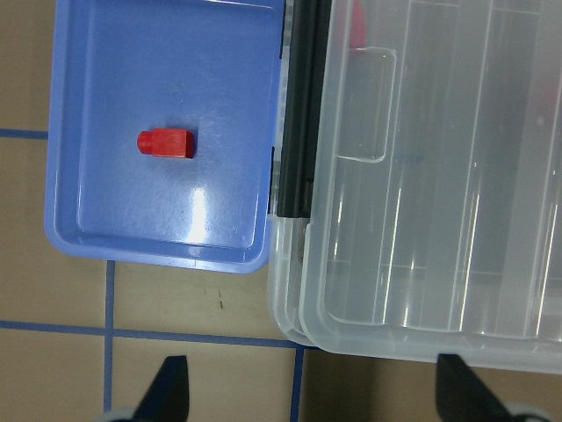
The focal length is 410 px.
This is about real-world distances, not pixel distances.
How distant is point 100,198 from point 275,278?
0.279 m

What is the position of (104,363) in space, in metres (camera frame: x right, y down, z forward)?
(-0.227, 0.193, 0.511)

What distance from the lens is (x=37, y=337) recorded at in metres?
0.508

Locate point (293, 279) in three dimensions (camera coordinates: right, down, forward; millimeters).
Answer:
(7, 54, 322)

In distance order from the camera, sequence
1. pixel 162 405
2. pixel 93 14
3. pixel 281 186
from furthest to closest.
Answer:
pixel 93 14, pixel 281 186, pixel 162 405

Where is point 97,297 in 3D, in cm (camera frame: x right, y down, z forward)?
(-23.2, 10.8, 50.2)

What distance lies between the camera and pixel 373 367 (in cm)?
50.9

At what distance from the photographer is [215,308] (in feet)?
1.647

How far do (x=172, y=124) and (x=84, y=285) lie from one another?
226 mm

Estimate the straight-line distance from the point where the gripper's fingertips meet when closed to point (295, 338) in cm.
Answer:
16.6

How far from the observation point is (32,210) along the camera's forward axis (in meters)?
0.491

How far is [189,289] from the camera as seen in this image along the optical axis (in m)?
0.499

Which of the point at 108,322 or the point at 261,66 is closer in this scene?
the point at 261,66

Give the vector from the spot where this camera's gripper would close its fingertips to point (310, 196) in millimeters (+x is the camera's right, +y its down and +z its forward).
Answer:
(8, -69, 155)

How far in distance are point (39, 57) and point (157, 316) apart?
0.338 m

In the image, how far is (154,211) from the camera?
1.607ft

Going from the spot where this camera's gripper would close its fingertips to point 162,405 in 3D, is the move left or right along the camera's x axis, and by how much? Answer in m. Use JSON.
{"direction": "left", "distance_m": 0.046}

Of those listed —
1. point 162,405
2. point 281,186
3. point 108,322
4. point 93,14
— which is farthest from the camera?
point 108,322

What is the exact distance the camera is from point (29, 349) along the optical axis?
510 mm

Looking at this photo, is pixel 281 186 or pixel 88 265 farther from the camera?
pixel 88 265

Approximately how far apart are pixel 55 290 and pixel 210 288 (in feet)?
0.629

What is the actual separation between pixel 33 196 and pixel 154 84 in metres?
0.199

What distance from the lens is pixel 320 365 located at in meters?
0.509

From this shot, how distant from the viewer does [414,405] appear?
51.4cm

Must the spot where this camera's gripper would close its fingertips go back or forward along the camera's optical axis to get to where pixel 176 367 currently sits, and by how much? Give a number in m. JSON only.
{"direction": "back", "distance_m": 0.028}

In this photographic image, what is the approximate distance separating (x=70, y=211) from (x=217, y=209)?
173 mm
